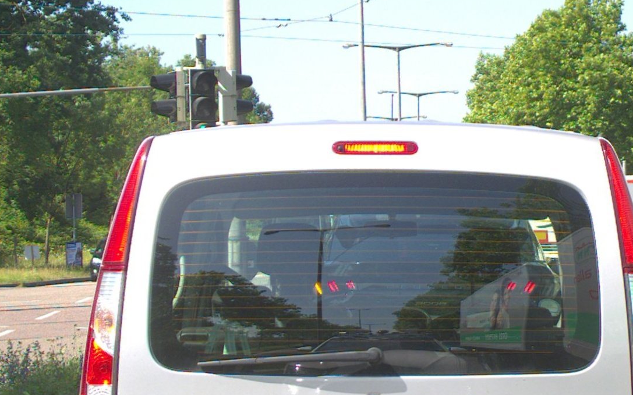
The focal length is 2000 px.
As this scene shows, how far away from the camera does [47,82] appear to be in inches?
2720

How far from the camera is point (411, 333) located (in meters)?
5.93

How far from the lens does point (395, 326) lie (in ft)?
19.6

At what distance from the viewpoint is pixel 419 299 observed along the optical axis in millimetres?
5313

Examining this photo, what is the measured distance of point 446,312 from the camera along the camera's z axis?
5295 millimetres

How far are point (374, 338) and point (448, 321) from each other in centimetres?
43

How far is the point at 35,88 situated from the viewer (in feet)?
227

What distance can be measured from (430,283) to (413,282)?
0.20 ft

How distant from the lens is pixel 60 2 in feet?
243

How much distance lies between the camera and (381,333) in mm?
6001

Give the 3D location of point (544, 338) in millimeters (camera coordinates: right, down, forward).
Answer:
(649, 398, 5651)

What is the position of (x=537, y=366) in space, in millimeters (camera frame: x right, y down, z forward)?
(601, 457, 5401)

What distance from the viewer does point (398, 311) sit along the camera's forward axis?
17.1ft

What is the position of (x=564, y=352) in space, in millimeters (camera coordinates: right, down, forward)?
(677, 422, 5428)

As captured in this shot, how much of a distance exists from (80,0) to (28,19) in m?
3.11
